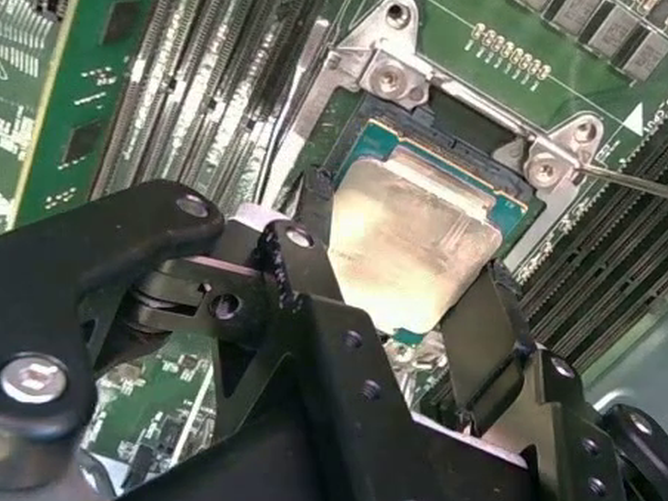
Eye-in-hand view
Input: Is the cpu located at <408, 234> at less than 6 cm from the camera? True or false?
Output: False
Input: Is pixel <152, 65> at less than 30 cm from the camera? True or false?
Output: True
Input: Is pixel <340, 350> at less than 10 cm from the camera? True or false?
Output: True
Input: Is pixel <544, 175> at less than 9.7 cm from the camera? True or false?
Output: False
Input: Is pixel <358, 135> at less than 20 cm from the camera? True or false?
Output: True
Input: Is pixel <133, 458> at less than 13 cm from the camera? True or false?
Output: False
